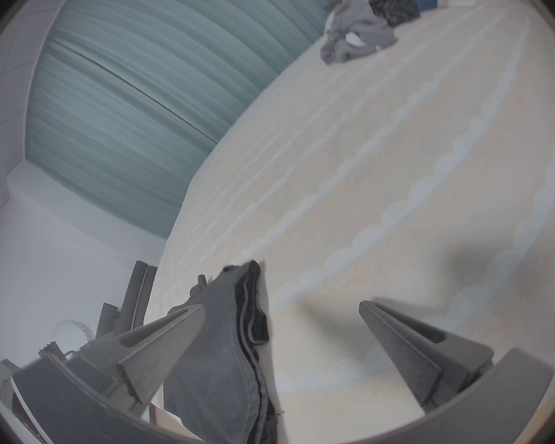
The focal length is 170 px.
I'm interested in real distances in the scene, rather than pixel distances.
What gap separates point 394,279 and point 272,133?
0.371 meters

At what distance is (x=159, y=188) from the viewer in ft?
5.229

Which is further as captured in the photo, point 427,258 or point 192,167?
point 192,167

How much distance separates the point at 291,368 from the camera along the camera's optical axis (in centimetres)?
10.7

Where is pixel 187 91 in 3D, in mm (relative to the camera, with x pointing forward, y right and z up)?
(1055, -727, 1048)

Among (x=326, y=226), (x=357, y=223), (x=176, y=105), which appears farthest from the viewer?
(x=176, y=105)

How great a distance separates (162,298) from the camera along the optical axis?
455 millimetres

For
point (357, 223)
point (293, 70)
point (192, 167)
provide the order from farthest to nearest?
1. point (192, 167)
2. point (293, 70)
3. point (357, 223)

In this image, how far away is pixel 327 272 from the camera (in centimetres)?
12.9

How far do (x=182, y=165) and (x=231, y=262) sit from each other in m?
1.631

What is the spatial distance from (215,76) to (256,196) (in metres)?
1.401

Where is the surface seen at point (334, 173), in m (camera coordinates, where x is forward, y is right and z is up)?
(0.170, 0.061, 0.052)

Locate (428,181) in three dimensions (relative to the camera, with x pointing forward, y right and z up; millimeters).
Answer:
(96, 110, 29)

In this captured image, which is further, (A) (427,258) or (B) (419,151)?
(B) (419,151)

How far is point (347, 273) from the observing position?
0.382 feet

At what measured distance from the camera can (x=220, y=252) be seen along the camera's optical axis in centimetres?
28.0

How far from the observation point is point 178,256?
49.0cm

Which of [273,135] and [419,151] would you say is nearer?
[419,151]

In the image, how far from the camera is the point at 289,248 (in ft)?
0.558

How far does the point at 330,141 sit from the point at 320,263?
0.154 meters

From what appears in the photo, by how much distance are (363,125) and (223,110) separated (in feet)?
4.741

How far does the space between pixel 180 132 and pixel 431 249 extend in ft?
5.654

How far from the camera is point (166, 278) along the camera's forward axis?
50.6cm
